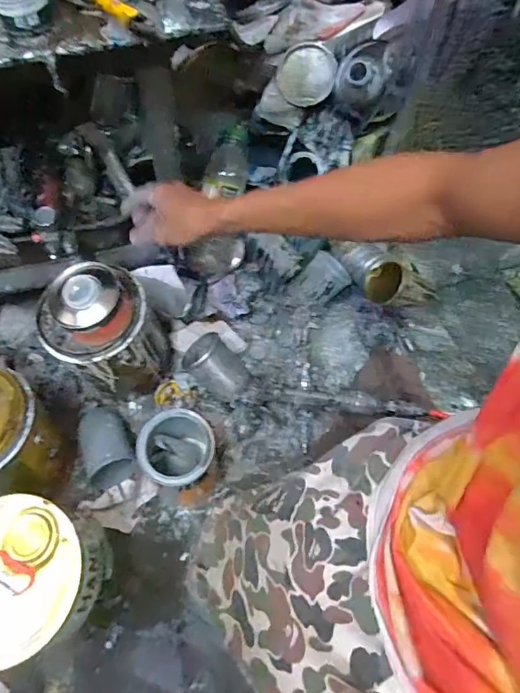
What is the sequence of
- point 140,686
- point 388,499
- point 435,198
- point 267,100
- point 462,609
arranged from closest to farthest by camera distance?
point 435,198 < point 462,609 < point 388,499 < point 140,686 < point 267,100

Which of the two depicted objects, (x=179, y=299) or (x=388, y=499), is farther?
(x=179, y=299)

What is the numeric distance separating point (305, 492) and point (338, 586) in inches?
3.71

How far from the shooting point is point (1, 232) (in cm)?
67.8

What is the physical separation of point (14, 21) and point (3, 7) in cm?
1.4

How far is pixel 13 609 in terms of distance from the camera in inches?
20.04

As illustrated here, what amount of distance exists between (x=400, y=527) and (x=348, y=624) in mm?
103

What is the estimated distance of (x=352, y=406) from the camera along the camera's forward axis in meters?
0.775

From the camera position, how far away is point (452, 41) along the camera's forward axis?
0.602 metres

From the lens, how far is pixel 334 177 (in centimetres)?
43.9

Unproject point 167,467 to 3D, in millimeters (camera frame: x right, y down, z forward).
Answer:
(-145, 183, 733)

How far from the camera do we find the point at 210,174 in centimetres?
75.1

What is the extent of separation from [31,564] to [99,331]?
29.0 cm

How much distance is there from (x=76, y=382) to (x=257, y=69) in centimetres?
63.9

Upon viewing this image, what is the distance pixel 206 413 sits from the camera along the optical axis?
83.7 cm

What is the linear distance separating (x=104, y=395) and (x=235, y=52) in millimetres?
635

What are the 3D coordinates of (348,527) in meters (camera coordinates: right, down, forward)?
(0.090, 0.188, 0.531)

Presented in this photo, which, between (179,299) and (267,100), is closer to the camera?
(267,100)

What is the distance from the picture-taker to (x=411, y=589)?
462 millimetres

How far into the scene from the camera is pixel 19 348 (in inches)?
34.35

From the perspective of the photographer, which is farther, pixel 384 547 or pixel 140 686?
pixel 140 686

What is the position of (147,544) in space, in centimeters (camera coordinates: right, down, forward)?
(-17.3, 29.4, 72.8)

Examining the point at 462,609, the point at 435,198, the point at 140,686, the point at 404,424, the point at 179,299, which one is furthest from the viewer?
the point at 179,299
